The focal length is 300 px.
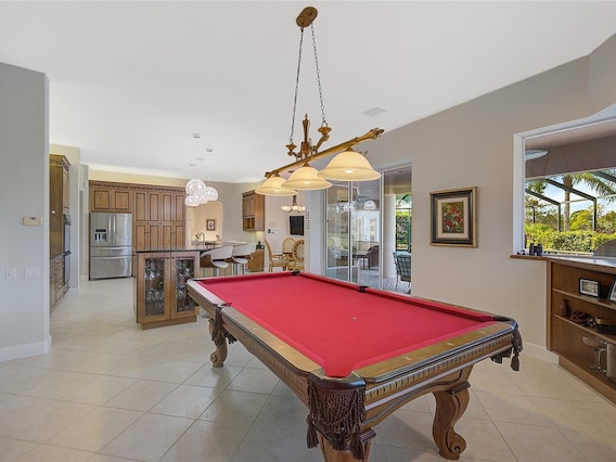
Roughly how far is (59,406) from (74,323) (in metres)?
2.31

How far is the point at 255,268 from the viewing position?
347 inches

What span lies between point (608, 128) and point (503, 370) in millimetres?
3003

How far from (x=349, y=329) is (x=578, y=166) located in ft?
14.1

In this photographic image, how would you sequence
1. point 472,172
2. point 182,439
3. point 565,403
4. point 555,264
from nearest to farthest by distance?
point 182,439, point 565,403, point 555,264, point 472,172

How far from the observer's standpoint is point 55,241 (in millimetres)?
4911

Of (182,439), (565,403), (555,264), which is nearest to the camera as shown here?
(182,439)

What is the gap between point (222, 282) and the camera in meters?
2.87

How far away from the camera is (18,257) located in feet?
9.99

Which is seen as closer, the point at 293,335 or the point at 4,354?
the point at 293,335

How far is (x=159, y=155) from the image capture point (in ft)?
20.8

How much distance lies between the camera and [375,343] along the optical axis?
1.42 metres

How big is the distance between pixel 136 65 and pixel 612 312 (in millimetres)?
4889

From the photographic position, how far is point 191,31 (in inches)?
93.7

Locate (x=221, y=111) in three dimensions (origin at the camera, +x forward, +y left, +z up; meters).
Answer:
(3.96, 1.14, 1.59)

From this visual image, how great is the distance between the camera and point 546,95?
2965 mm

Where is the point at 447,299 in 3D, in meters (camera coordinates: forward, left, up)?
(3.84, -1.80, -0.89)

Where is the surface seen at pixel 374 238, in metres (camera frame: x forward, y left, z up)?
(6.85, -1.54, -0.16)

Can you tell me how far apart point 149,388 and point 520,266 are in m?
3.76

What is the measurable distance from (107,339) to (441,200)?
444 cm

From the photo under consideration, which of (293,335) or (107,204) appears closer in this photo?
(293,335)

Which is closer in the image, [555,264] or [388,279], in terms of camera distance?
[555,264]

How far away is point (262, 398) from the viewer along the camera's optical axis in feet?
7.67
